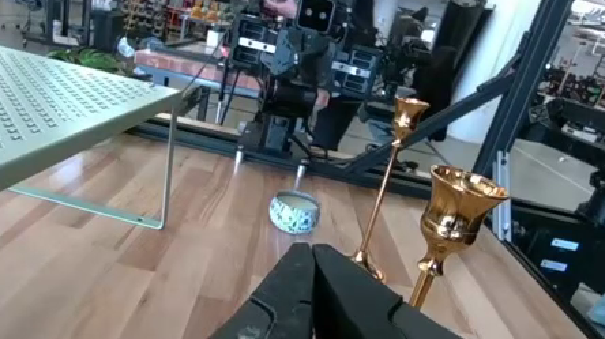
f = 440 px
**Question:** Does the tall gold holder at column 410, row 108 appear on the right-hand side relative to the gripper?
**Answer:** Yep

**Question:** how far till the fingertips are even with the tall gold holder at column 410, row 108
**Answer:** About 30.8 cm

